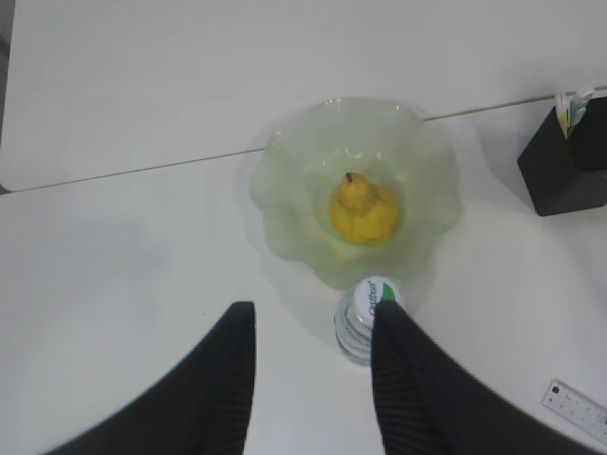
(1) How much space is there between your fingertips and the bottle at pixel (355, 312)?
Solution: Around 21.2 cm, I'd say.
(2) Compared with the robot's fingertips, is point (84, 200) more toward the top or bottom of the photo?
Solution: Point (84, 200) is closer to the top edge than the robot's fingertips.
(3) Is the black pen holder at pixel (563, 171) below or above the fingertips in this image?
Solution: The black pen holder at pixel (563, 171) appears above the fingertips in the image.
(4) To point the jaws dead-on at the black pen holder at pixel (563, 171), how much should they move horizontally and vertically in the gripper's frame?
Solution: Move the gripper 23.9 cm right and 5.0 cm down.
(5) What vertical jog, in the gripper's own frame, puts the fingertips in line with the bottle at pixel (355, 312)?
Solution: The up/down offset of the bottle at pixel (355, 312) from the tool axis, in the gripper's own frame, is 11.0 cm down.
